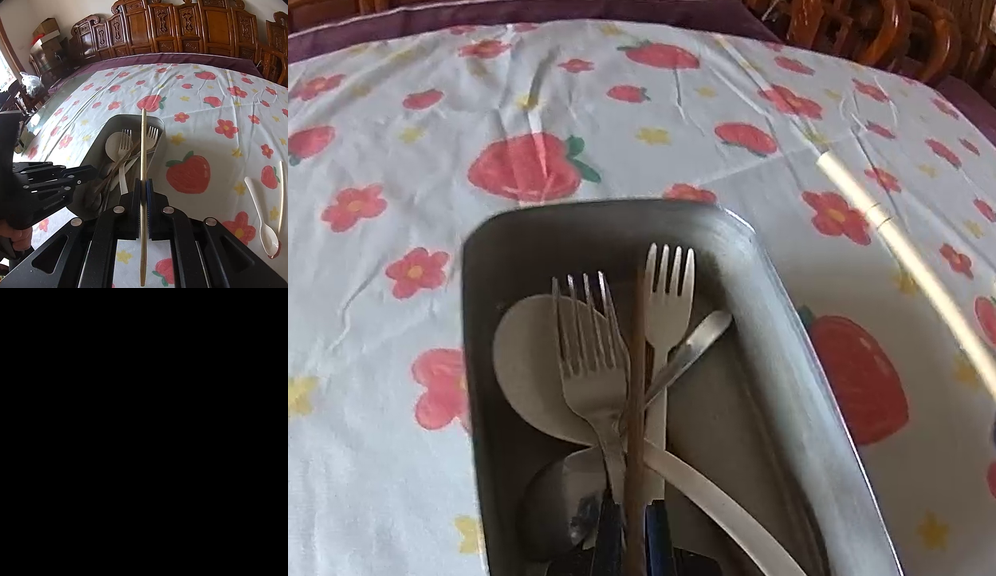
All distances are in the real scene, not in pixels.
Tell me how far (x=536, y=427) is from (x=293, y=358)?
137 mm

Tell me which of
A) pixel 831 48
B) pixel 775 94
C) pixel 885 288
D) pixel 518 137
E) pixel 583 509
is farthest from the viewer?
pixel 831 48

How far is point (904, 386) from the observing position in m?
0.237

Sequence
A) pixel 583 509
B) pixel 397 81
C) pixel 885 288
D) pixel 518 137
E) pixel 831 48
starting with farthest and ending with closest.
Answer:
pixel 831 48, pixel 397 81, pixel 518 137, pixel 885 288, pixel 583 509

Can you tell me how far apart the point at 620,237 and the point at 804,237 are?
14.1cm

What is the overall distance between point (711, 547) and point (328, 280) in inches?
9.13

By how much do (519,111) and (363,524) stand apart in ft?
1.000

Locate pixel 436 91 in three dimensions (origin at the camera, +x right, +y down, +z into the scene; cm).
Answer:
(-17.0, -17.6, 37.2)

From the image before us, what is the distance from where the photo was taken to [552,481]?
16.7 cm

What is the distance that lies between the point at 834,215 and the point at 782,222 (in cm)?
4.9

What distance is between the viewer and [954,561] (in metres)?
0.173

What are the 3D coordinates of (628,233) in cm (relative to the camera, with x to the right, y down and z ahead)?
(-0.6, -2.5, 21.7)

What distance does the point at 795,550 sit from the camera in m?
0.170

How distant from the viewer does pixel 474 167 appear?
11.88 inches

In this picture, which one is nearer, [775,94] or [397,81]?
[397,81]

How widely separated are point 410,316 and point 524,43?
353mm

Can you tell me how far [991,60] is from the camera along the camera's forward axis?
115.2cm

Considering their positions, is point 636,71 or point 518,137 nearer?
point 518,137

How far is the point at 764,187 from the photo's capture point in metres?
0.331

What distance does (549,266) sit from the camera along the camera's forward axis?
0.215 meters

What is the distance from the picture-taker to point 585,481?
166mm

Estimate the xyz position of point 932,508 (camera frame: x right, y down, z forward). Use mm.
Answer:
(144, 99, 190)

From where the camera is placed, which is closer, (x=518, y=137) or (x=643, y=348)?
(x=643, y=348)
